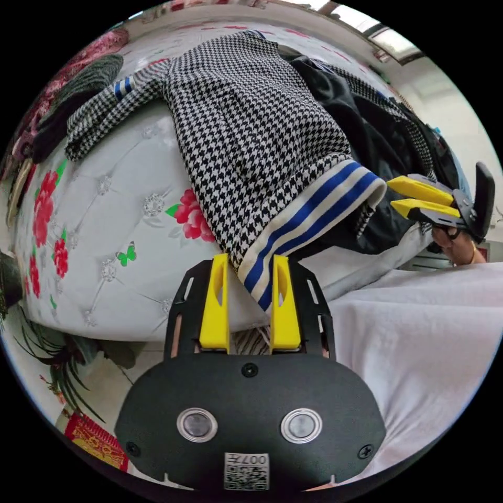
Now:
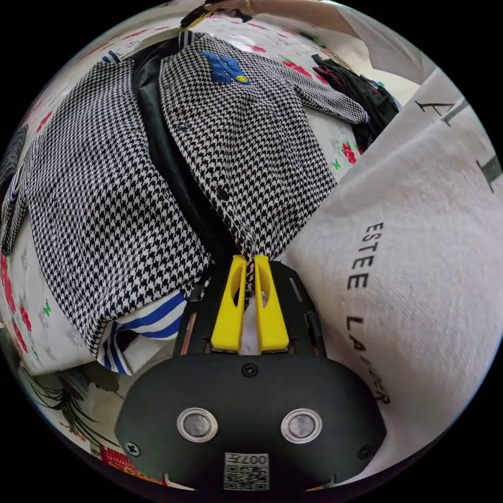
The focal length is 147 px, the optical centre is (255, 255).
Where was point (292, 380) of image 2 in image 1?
on the gripper
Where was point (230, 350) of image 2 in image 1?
on the gripper
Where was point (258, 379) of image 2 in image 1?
on the gripper
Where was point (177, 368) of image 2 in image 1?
on the gripper
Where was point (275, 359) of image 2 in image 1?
on the gripper
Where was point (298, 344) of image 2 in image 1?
on the gripper
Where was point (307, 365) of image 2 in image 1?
on the gripper
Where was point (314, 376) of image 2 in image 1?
on the gripper
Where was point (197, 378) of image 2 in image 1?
on the gripper
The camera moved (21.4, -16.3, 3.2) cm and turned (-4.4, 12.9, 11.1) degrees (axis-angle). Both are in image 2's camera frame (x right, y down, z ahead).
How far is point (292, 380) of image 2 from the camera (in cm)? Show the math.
Match in image 1: it moves with the camera, so can't triangulate
Depth ≈ 4.2 cm
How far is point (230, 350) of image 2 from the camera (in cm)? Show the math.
Match in image 1: it moves with the camera, so can't triangulate
Depth ≈ 6.0 cm
